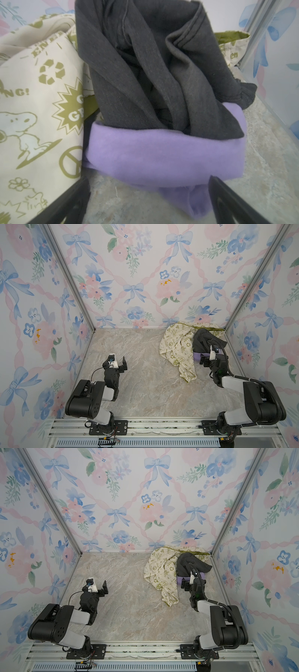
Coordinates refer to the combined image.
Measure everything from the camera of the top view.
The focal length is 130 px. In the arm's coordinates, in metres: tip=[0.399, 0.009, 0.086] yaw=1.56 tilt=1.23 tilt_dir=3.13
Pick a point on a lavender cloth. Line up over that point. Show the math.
Lavender cloth: pixel (164, 153)
Going straight down, the gripper lands at: (146, 204)
Offset right in the picture ~ 0.017 m
Offset up in the picture ~ 0.030 m
Picture right, in the arm's axes = (cos(yaw), sin(yaw)) = (cos(1.56), sin(1.56)) = (0.011, 1.000)
Picture up, in the arm's axes = (-sin(yaw), cos(yaw)) = (-1.000, 0.011)
Move = offset right * picture right + offset up * picture up = 0.017 * (0.011, 1.000) + 0.030 * (-1.000, 0.011) = (-0.030, 0.017) m
Goal = tip + move = (0.399, 0.009) + (-0.030, 0.017) = (0.369, 0.026) m
Length of the move = sqrt((-0.030)**2 + 0.017**2) = 0.034 m
Lined up before moving (within 0.02 m)? 0.034 >= 0.02, so no
